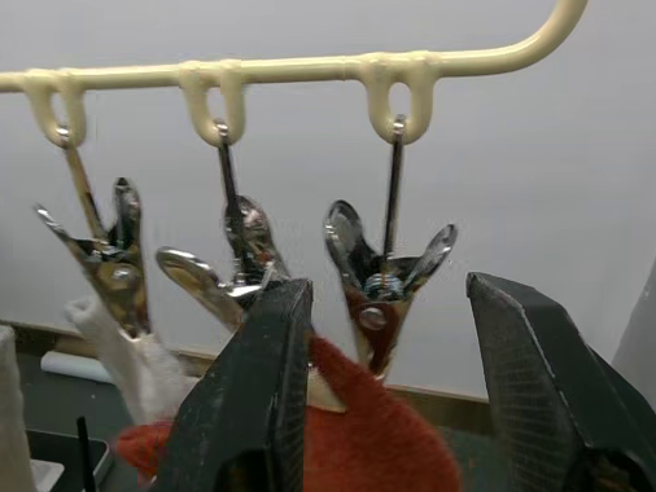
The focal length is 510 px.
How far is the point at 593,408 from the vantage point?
2.47 inches

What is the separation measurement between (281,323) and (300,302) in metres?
0.011

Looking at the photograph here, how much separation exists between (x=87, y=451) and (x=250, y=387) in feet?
3.087

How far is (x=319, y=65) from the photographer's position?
0.168m

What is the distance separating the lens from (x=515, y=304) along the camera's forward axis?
8.1 centimetres

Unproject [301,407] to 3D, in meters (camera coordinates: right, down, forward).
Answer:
(-0.004, 0.026, 0.083)

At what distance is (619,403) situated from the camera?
64mm

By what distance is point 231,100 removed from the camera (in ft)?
0.597

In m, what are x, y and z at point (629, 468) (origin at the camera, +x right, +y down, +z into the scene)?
(0.036, 0.026, 0.059)

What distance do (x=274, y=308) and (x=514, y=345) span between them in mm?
40

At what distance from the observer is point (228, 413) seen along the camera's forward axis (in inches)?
2.60

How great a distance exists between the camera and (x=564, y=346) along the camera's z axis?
0.235 ft

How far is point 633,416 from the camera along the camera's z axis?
6.4 cm

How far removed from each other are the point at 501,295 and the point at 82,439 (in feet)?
3.042

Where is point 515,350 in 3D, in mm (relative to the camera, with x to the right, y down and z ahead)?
(30, 17, 80)

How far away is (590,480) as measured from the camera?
6.1cm
